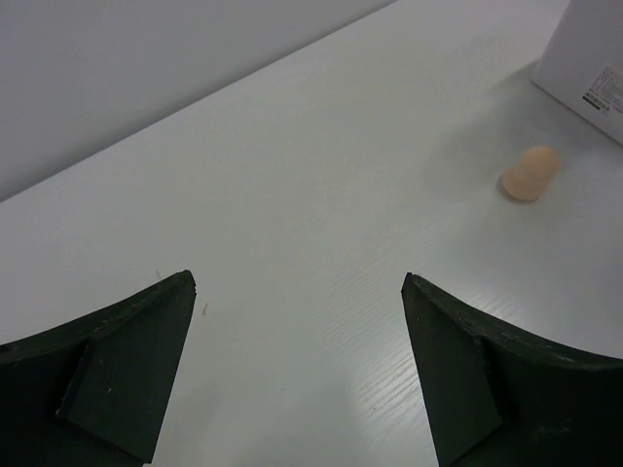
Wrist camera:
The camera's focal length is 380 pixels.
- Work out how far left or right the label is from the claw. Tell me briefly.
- Approximately 30.1cm right.
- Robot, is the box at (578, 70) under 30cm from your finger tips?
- No.
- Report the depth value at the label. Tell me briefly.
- Close to 38.0cm.
